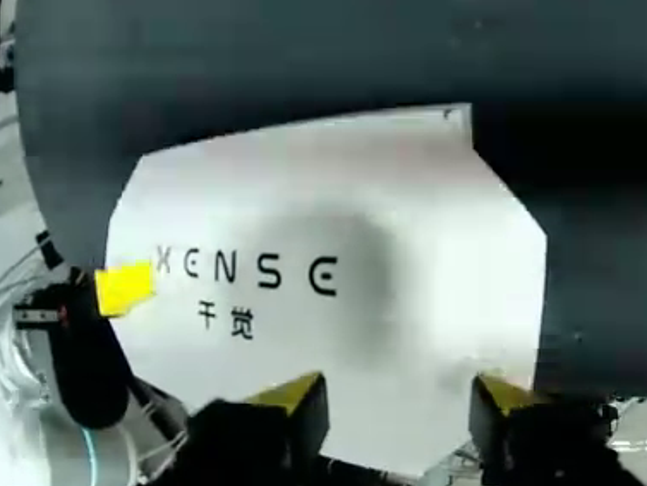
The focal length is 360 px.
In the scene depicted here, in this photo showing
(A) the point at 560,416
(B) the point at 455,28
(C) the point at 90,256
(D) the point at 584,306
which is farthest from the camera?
(C) the point at 90,256

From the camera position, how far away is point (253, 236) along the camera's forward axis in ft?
0.534

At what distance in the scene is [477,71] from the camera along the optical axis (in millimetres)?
138

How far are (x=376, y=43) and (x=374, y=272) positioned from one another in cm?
10.9

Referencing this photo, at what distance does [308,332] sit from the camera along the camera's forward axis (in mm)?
149

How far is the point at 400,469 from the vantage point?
0.132 meters

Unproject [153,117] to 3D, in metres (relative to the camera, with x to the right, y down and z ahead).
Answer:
(-0.138, -0.096, 0.250)

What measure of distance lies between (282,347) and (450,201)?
3.74 inches

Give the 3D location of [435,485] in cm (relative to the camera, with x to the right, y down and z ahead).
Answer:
(28.1, 69.3, 81.8)

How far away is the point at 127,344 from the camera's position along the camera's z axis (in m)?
0.218

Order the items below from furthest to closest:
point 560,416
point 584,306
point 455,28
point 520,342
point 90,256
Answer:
point 90,256 > point 584,306 > point 455,28 > point 520,342 > point 560,416

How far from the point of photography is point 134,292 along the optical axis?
203mm

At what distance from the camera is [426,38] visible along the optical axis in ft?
0.465

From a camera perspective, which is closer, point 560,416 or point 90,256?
point 560,416

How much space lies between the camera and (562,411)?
0.218ft

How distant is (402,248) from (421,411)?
0.065 metres

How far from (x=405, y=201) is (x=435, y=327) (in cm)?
4.7

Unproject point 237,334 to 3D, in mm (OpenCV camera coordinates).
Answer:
(-43, 44, 168)

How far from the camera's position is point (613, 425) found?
0.935 metres

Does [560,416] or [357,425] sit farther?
[357,425]

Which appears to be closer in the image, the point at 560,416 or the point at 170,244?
the point at 560,416

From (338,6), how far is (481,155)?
0.105 m

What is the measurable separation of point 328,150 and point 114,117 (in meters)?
0.250
